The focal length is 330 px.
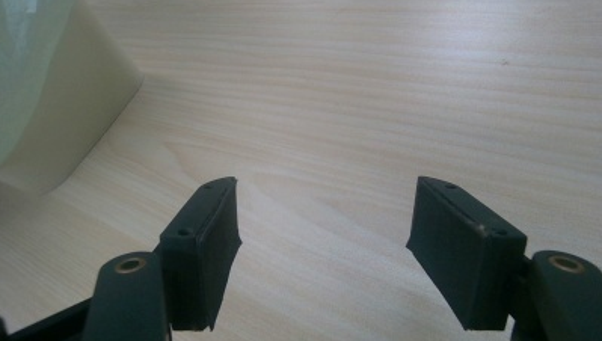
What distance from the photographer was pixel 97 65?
0.251m

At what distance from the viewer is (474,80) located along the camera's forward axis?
7.76 inches

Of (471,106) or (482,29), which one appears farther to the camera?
(482,29)

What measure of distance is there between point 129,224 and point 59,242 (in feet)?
0.186

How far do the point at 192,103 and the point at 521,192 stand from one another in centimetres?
22.8

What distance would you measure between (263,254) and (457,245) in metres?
0.116

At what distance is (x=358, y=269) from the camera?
0.519ft

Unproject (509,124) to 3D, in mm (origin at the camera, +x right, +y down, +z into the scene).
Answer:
(111, -25, 176)

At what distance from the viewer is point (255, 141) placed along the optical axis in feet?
0.724

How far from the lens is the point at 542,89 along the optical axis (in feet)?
0.596

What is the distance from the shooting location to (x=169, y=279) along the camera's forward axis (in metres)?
0.067

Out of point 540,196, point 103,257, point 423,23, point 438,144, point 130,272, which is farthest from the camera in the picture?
point 423,23

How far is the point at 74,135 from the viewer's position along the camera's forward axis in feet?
0.818

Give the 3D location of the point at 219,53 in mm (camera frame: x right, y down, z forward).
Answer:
(-72, -103, 288)

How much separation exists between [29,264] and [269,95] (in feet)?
0.668

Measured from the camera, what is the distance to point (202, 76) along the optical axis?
0.277m

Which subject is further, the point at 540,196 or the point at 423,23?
the point at 423,23

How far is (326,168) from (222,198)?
0.113 meters

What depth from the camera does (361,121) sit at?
204mm

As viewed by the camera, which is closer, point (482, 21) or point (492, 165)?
point (492, 165)

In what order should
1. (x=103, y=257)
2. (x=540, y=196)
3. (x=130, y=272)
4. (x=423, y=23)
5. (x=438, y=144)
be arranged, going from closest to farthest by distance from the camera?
1. (x=130, y=272)
2. (x=540, y=196)
3. (x=438, y=144)
4. (x=103, y=257)
5. (x=423, y=23)

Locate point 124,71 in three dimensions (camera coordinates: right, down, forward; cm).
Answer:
(-15.0, -8.4, 27.6)

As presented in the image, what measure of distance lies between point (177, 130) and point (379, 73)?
154 mm
